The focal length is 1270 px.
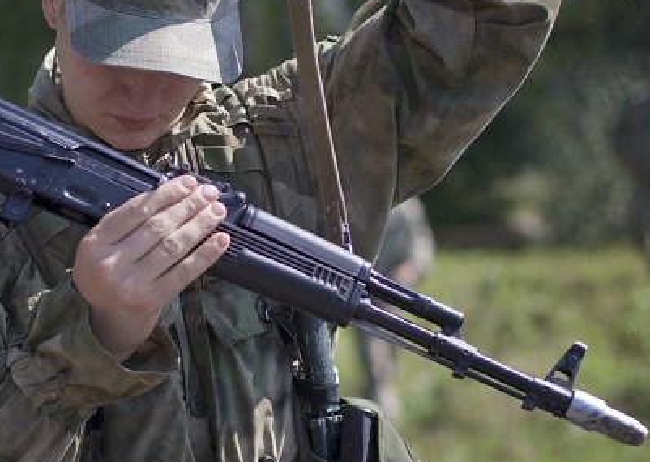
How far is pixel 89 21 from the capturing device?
6.69 feet

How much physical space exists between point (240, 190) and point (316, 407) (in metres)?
0.40

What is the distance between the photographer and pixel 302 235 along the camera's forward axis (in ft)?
6.90

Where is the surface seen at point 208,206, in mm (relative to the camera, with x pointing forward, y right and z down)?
(1879, -173, -36)

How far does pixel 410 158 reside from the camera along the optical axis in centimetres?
237

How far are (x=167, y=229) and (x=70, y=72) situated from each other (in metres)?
0.48

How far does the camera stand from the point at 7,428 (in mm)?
1821

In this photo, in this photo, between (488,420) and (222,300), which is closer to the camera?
(222,300)

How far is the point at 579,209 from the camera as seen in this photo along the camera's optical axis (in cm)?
1713

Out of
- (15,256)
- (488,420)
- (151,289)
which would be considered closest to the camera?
(151,289)

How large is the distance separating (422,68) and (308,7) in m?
0.23

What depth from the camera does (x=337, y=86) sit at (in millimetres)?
2330

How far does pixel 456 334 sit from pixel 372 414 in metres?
0.20

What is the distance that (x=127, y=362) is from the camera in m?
1.88

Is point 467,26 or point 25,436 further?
point 467,26

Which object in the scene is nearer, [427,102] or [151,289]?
[151,289]

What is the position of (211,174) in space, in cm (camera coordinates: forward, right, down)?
(224, -20, -10)

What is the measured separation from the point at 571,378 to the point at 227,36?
0.81m

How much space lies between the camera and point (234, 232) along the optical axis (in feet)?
6.75

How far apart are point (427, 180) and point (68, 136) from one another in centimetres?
69

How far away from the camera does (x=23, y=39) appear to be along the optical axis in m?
16.8

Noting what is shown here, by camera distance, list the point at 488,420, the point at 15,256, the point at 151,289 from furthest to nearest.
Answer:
1. the point at 488,420
2. the point at 15,256
3. the point at 151,289

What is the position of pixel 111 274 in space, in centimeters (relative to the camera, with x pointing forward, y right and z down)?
(177, -30, 6)
